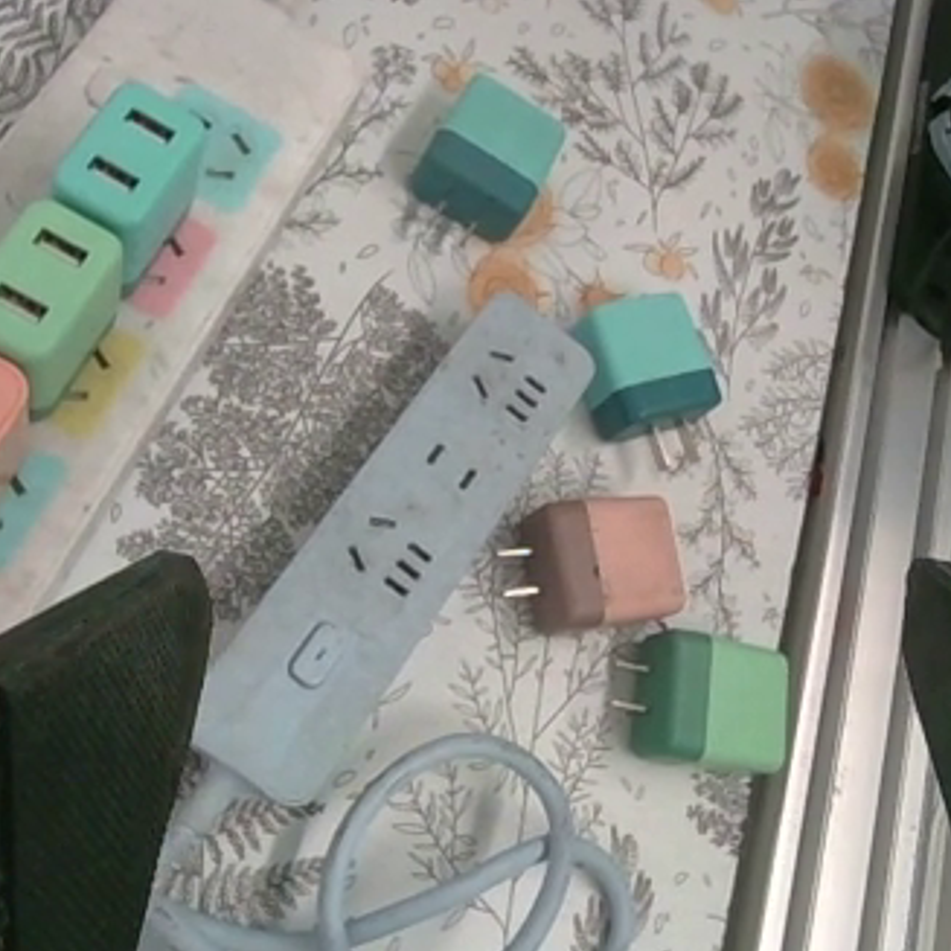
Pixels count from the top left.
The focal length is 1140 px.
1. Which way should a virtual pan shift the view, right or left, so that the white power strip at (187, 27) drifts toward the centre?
Left
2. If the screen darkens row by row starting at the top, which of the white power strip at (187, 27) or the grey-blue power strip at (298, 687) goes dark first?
The white power strip
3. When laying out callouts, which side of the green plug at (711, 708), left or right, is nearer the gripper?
Left
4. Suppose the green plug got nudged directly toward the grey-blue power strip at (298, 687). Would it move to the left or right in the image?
Left
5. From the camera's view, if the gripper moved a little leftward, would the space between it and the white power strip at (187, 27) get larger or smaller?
Smaller
